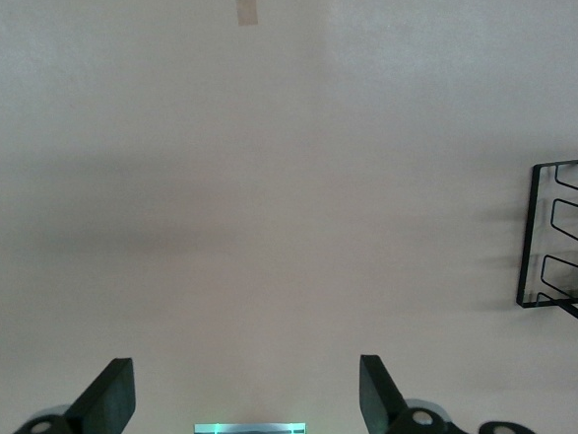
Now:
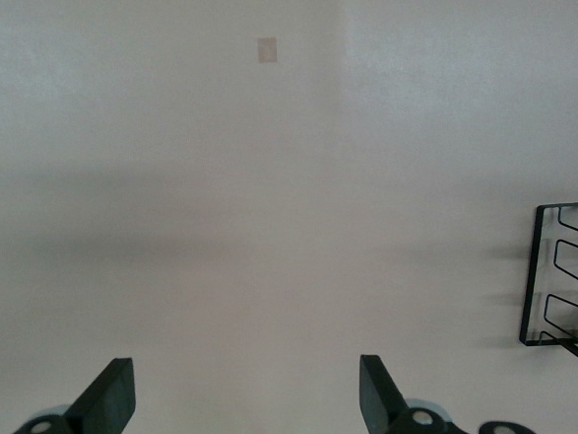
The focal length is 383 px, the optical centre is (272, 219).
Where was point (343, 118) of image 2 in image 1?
[329, 81]
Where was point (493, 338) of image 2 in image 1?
[490, 302]
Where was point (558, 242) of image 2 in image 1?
[555, 201]
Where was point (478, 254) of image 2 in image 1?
[473, 218]
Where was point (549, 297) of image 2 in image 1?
[547, 258]
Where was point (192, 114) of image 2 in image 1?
[173, 84]
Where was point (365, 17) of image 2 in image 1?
out of view
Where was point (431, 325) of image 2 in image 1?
[427, 291]
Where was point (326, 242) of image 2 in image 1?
[317, 210]
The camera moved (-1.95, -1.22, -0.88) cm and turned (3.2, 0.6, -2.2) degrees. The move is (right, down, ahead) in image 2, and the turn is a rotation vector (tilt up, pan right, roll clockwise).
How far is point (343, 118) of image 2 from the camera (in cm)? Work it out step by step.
In image 1: (329, 81)
Lens distortion: small
With the camera's turn undone = (329, 81) rotated by (-3.2, -0.6, 2.2) degrees = (329, 107)
Disparity in x = 329 - 343 = -14 px
Pixels from centre = 329 - 272 = 57 px
Depth = (focal length * move right - pixels from centre * move ahead) / disparity = (383 * (-1.95) - 57 * (-0.88)) / (-14) = (-746.85 - (-50.16)) / (-14) = -696.69 / (-14) = 49.8 cm
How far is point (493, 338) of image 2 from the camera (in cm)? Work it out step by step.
In image 1: (490, 302)
Lens distortion: small
With the camera's turn undone = (490, 302) rotated by (-3.2, -0.6, 2.2) degrees = (484, 332)
Disparity in x = 484 - 493 = -9 px, too small to triangulate
Depth by eye ≈ 60.1 cm
